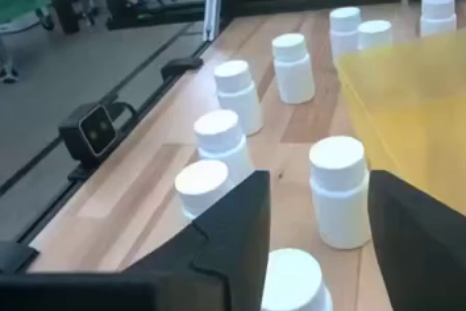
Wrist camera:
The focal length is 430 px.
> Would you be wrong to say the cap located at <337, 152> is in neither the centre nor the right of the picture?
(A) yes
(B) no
A
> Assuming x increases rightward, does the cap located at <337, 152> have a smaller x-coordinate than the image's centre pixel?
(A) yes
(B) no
B
